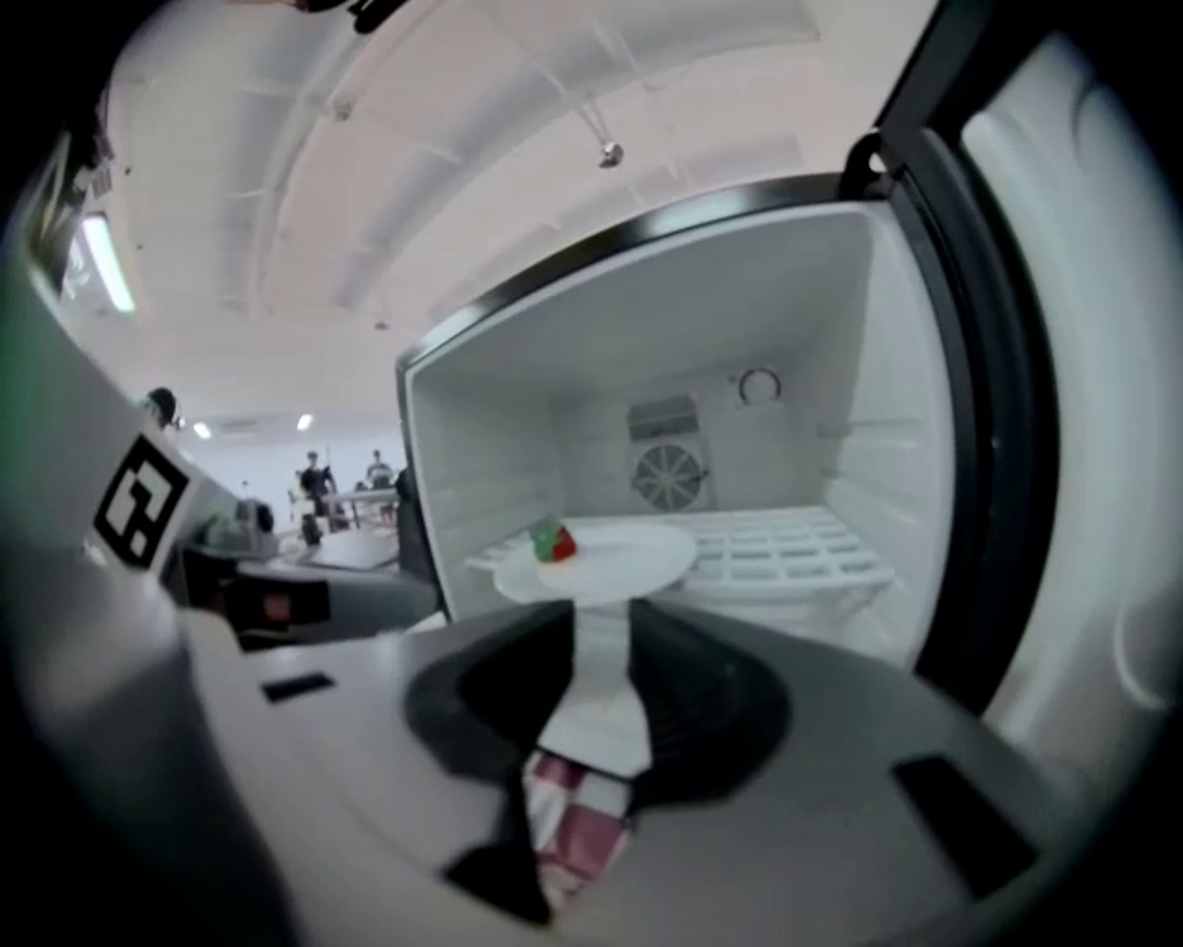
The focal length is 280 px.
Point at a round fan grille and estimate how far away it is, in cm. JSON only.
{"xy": [668, 478], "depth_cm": 33.4}
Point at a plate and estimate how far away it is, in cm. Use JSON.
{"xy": [621, 561], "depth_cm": 19.6}
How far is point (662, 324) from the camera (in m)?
0.200
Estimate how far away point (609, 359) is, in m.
0.270
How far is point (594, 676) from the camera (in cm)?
32.4
